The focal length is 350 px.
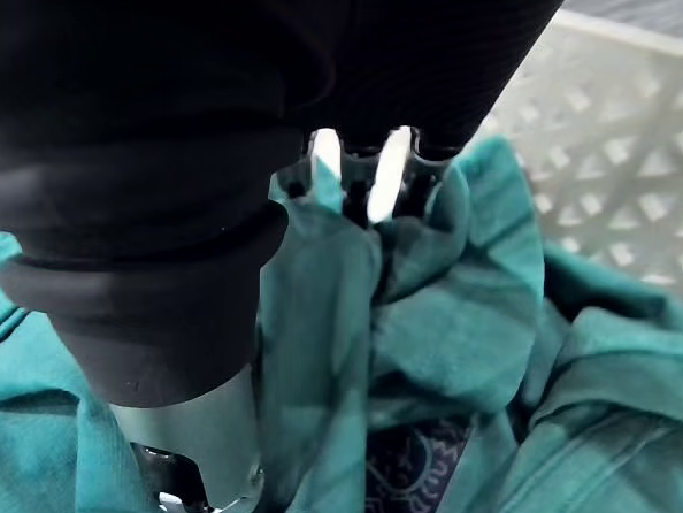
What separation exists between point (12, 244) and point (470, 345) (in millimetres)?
170

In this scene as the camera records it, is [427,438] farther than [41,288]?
Yes

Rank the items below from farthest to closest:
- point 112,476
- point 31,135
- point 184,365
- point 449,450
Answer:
1. point 449,450
2. point 112,476
3. point 184,365
4. point 31,135

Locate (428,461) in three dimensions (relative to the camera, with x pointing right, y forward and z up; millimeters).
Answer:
(27, 106, -65)

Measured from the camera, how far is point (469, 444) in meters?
0.10

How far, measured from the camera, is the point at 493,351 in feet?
0.36

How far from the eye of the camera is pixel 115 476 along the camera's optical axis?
8.3cm

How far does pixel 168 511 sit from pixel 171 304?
5.6 cm

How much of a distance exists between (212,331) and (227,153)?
3.2 cm

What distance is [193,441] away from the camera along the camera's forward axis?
70mm

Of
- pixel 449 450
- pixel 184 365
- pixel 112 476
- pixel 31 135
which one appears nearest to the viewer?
pixel 31 135

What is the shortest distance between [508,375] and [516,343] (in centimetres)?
1.1

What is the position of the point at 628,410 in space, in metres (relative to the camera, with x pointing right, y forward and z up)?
(0.082, 0.097, -0.044)

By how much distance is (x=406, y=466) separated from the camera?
0.11 m

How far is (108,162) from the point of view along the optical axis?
0.141 ft

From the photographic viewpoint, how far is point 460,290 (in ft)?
0.41

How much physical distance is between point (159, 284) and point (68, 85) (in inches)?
1.09

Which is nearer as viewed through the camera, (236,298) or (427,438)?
(236,298)

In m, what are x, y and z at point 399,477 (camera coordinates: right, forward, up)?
(0.018, 0.106, -0.070)

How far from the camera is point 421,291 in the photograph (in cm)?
12.7

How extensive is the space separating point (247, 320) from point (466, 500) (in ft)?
0.29

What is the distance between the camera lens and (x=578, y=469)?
9.0 centimetres

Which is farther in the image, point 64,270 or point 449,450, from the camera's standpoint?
point 449,450
